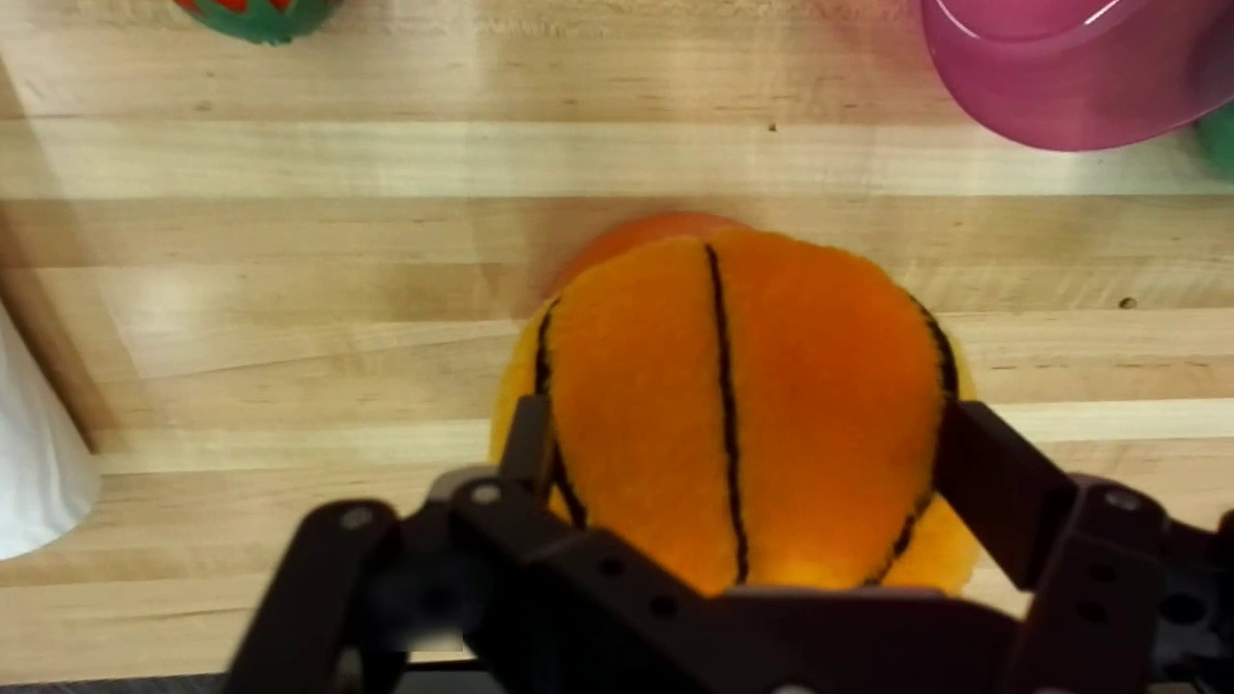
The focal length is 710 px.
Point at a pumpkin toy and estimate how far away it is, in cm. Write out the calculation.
Location: (819, 406)
Opposite edges: (496, 410), (941, 410)
Size in the image = 941 - 496 = 445 px
Physical size ≈ 10.4 cm
Depth = focal length * physical size / size in the image = 710 * 10.4 / 445 = 16.6 cm
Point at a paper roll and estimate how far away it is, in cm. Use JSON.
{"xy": [39, 464], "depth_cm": 26.7}
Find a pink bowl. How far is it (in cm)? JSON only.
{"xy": [1071, 76], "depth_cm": 21.7}
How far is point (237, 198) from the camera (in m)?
0.24
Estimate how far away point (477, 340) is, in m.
0.28
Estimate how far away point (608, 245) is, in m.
0.25
